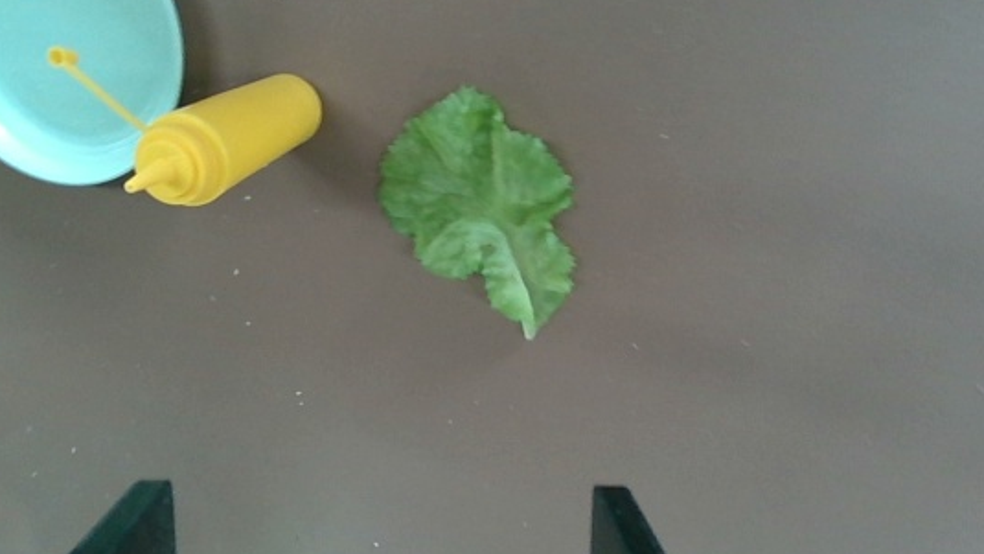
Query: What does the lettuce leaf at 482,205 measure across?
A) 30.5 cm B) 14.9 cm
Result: B
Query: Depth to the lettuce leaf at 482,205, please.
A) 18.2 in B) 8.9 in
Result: A
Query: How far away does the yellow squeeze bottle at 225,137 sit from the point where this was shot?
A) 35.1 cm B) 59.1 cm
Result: A
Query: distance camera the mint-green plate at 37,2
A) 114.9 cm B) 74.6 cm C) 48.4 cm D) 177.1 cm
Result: C
